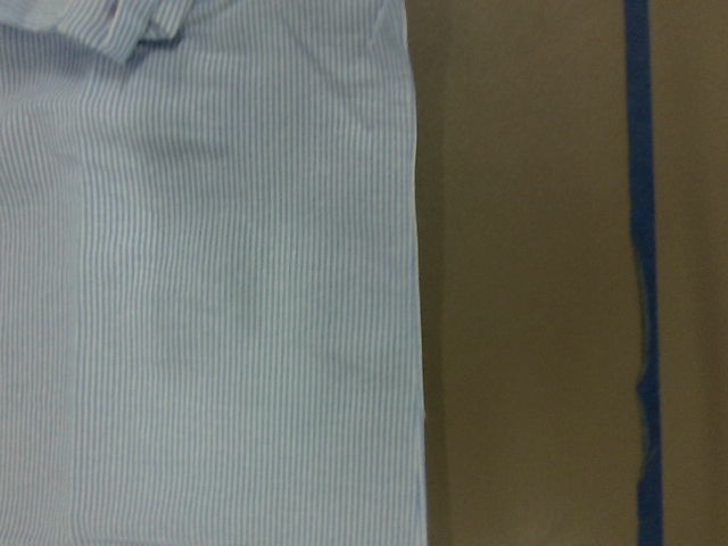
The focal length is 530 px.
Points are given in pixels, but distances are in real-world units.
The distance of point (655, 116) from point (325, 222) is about 14.2 centimeters.
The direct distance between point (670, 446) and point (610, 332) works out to 5.2 centimeters.
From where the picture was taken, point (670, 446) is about 21.3 centimeters away.
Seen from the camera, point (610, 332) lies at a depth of 21.6 centimeters.
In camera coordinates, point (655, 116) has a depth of 21.4 centimeters.
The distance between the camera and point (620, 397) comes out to 21.5 centimeters.
